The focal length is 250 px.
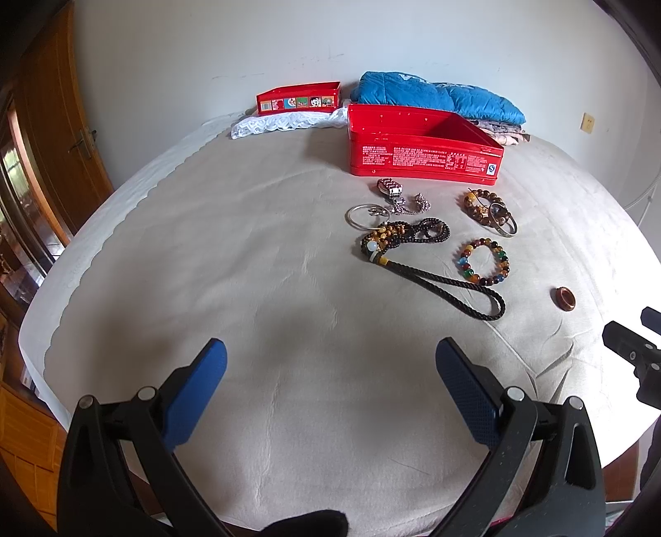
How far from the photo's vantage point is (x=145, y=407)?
0.05 metres

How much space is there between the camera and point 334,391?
16.0 cm

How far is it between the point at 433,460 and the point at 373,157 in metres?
0.36

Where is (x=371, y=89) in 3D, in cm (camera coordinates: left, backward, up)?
(-10.0, -51.5, 46.0)

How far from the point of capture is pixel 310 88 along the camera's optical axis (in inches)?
28.60

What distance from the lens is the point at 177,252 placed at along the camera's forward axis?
0.27 meters

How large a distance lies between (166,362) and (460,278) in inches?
10.91

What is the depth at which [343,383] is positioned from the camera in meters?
0.16

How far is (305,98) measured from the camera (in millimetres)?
566

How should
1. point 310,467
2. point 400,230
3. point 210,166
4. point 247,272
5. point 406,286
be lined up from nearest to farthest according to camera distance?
point 310,467 → point 406,286 → point 247,272 → point 400,230 → point 210,166

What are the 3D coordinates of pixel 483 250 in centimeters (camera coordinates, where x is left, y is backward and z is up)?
(-16.6, -24.2, 2.3)

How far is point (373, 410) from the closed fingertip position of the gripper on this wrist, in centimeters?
6.7

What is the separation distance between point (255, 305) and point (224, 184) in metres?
0.26

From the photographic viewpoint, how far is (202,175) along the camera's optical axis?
0.41 metres

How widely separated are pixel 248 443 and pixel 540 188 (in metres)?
0.58

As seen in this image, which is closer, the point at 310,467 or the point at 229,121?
the point at 310,467

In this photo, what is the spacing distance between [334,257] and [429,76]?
846 mm

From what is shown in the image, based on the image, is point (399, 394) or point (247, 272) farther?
point (247, 272)

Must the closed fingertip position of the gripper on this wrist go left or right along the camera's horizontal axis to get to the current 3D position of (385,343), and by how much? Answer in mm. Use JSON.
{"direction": "right", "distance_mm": 40}

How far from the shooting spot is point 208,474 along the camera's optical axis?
0.12 metres

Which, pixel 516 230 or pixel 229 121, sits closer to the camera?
pixel 516 230

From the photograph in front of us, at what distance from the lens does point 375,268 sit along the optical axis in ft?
0.77

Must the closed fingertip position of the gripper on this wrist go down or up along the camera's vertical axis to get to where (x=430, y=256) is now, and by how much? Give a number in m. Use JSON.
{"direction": "up", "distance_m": 0.050}

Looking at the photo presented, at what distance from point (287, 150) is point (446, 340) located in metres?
0.46

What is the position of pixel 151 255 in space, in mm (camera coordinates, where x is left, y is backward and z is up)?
(232, -268, 21)

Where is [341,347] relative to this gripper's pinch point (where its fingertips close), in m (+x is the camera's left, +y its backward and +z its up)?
(-0.008, -0.052, -0.021)

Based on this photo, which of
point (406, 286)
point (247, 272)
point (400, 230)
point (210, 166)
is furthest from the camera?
point (210, 166)
